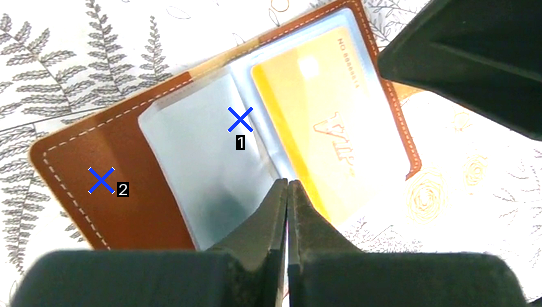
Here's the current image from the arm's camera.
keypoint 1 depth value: 143 mm
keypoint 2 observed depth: 142 mm
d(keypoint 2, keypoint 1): 59 mm
